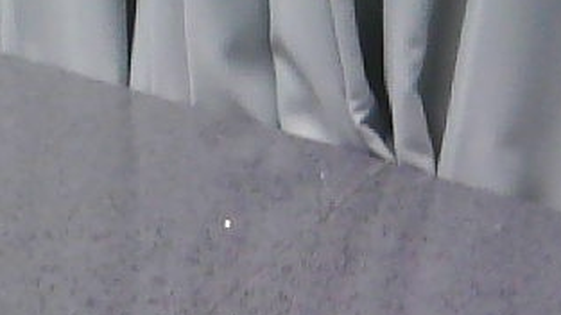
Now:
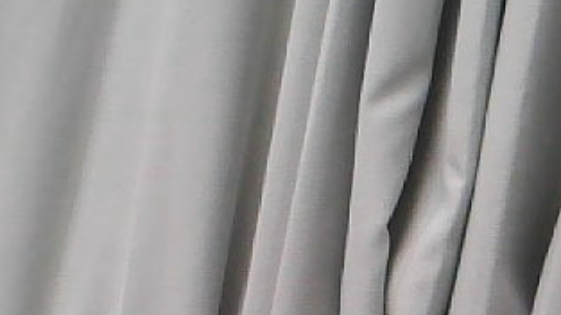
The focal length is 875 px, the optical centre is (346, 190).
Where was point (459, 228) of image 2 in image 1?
out of view
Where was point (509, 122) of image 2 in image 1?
out of view
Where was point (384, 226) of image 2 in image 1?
out of view
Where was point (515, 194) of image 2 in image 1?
out of view
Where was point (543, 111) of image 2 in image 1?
out of view
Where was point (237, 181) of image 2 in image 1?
out of view
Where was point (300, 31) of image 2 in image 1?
out of view
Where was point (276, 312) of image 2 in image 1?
out of view
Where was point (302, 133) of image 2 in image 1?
out of view
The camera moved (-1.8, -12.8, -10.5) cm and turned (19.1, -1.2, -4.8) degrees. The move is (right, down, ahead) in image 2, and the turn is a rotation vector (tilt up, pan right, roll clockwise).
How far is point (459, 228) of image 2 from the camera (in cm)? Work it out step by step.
In image 1: out of view, so can't triangulate
Estimated depth ≈ 59.2 cm
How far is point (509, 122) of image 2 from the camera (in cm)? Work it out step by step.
In image 1: out of view, so can't triangulate
Estimated depth ≈ 57.4 cm
